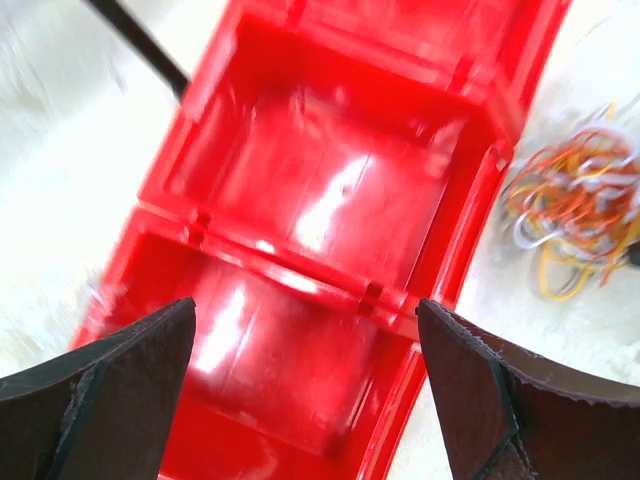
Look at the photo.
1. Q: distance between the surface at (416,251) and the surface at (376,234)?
I get 3.0 centimetres.
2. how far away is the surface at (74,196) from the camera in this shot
That's 26.7 centimetres.
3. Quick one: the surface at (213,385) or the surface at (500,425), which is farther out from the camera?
the surface at (213,385)
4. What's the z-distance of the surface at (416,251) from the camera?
Maybe 26.6 centimetres.
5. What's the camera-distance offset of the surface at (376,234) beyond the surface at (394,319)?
That's about 5.6 centimetres.
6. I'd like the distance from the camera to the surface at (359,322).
Roughly 26.2 centimetres.
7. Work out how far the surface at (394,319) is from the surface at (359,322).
It comes to 5.4 centimetres.
